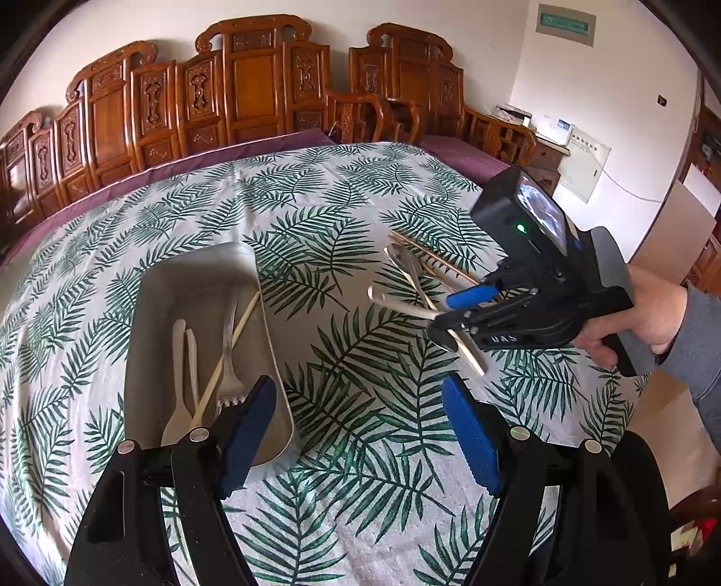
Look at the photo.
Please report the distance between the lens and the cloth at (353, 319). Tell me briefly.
Roughly 270 mm from the viewpoint.

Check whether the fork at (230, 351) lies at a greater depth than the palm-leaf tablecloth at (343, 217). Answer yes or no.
No.

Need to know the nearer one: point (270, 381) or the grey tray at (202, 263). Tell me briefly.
Point (270, 381) is nearer.

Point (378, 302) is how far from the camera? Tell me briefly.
Its depth is about 287 mm.

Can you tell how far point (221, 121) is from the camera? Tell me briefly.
It's 890 mm away.

